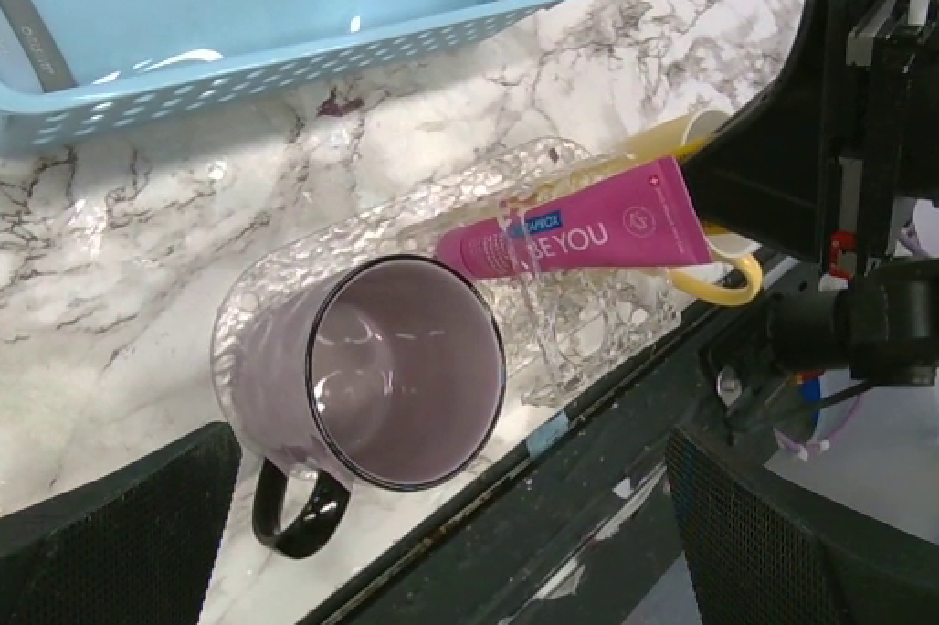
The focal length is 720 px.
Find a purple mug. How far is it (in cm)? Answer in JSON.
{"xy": [369, 377], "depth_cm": 34.5}
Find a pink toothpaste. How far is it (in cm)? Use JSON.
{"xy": [633, 218], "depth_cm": 28.6}
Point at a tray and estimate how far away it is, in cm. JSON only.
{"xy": [77, 22], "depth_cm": 28.6}
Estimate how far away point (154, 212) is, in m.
0.303
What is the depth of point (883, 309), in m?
0.486
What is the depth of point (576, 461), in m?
0.448
